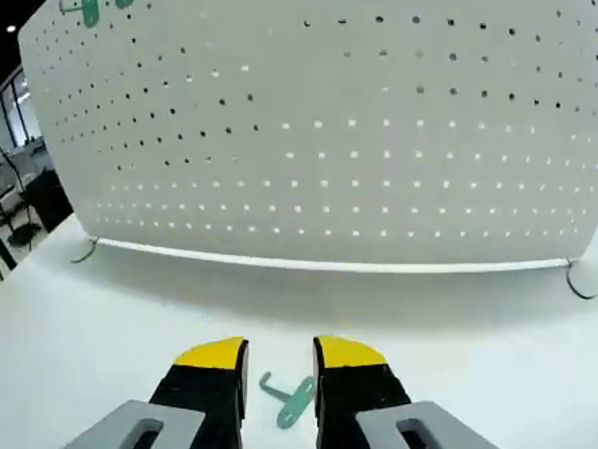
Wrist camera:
### The pegboard at x=343, y=74 and the small green hook at x=289, y=401: distance?
The actual distance between the pegboard at x=343, y=74 and the small green hook at x=289, y=401 is close to 23.0 cm.

### Looking at this photo, what's the depth of the white table at x=492, y=344?
From where the picture was taken, the white table at x=492, y=344 is about 18.8 cm away.

### depth from camera for the small green hook at x=289, y=401
From the viewpoint of this photo, the small green hook at x=289, y=401 is 16.8 cm away.

### What depth does the camera see the pegboard at x=343, y=74 at?
The camera is separated from the pegboard at x=343, y=74 by 18.0 cm.

### Is pixel x=182, y=399 at a shallower depth than pixel x=45, y=247? Answer yes or no.
Yes.

